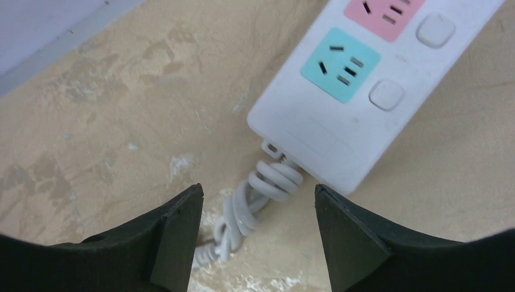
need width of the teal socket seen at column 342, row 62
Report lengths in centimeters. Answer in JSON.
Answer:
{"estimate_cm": 3.4}
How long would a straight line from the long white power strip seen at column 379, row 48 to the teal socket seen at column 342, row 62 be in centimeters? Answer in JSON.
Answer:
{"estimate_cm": 2.2}
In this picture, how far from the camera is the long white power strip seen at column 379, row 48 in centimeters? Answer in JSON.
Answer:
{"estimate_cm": 14.9}
